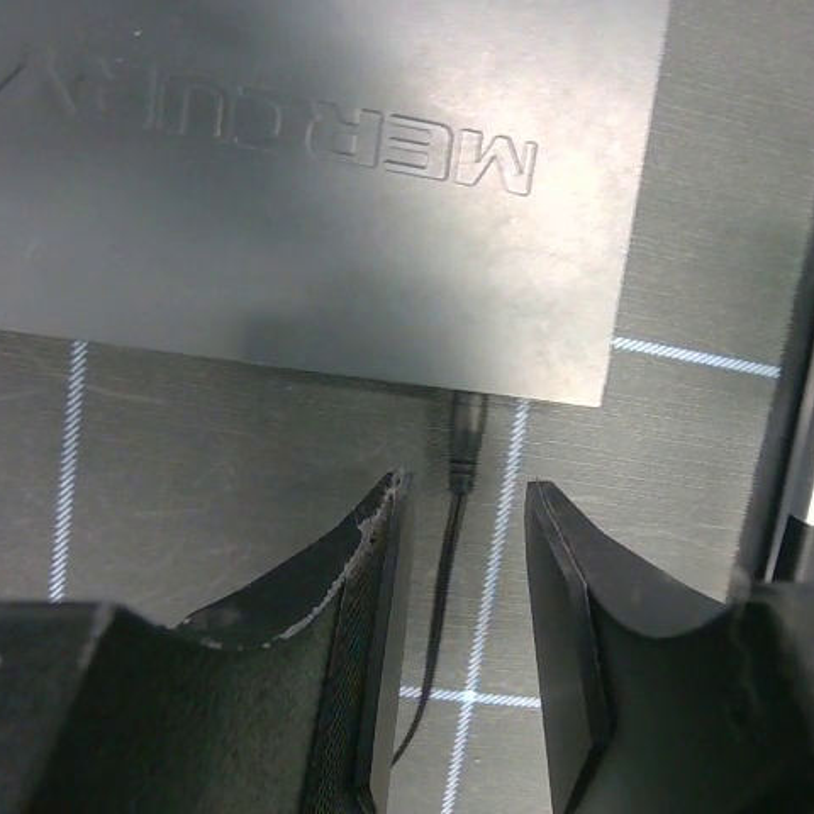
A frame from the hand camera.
Is the fingertip distance to the small black plug @ (467, 438) shorter than 5.6 cm? Answer: yep
With respect to the gripper, is the switch @ (278, 187) located on the left or on the right? Answer: left
How far must the jaws travel forward to reach the level of the switch @ (278, 187)? Answer: 4.0 cm
